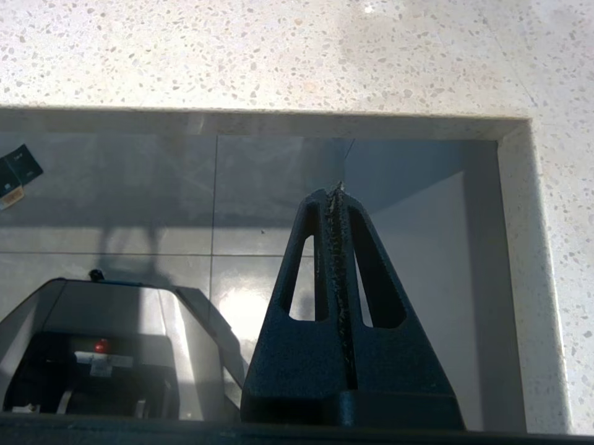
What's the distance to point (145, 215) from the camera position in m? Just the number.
1.055
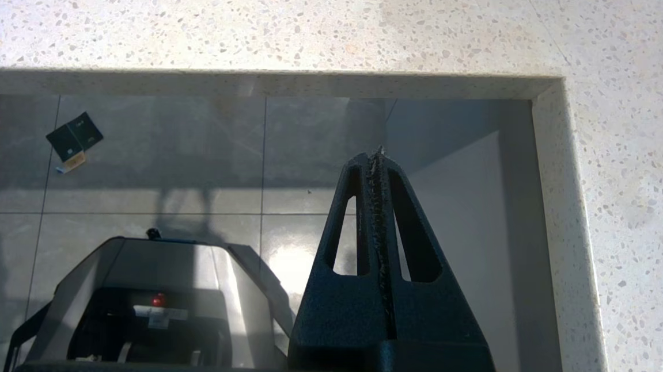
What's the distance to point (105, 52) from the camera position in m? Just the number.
0.227
